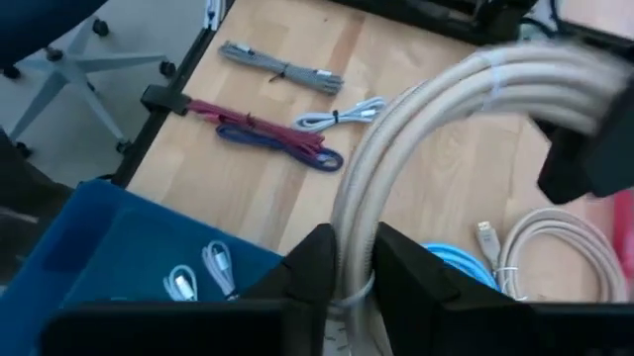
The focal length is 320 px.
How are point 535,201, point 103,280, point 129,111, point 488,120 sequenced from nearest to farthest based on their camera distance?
point 103,280, point 535,201, point 488,120, point 129,111

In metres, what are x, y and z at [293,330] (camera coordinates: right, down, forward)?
(-0.003, 0.019, 0.040)

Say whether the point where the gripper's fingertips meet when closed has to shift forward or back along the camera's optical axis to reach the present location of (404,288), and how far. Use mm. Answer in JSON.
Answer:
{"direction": "back", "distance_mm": 35}

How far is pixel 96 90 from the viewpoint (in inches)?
53.11

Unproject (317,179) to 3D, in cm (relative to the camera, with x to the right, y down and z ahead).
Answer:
(-0.1, -0.2, 37.4)

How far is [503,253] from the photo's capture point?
13.52 inches

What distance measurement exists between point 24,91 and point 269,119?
1.51 metres

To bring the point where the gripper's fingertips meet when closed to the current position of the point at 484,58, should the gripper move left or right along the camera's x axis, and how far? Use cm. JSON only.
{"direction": "right", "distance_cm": 3.8}

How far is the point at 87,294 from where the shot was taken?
313 millimetres

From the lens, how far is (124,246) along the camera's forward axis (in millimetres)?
331

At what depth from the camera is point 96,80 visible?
4.472 feet

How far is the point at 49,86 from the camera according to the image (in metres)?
1.18

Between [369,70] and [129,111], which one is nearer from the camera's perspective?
[369,70]

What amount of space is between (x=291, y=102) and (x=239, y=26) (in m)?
0.14

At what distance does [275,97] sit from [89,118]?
1263 millimetres

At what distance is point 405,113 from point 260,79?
357 millimetres

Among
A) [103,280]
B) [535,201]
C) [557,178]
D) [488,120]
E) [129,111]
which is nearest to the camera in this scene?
[557,178]

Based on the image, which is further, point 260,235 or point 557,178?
point 260,235

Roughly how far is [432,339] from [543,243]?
1.263 feet

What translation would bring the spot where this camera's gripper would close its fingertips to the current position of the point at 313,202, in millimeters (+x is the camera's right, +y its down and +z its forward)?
(-16, 6, 255)

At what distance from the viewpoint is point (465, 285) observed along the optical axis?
6.3 centimetres

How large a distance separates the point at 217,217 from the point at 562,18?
1.806 feet

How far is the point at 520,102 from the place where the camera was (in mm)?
96

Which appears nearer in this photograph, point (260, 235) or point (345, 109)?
point (260, 235)

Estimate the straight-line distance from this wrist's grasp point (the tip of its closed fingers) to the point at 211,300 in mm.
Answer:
258

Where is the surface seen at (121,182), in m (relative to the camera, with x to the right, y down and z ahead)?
(-0.222, 0.002, 0.359)

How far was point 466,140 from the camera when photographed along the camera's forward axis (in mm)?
402
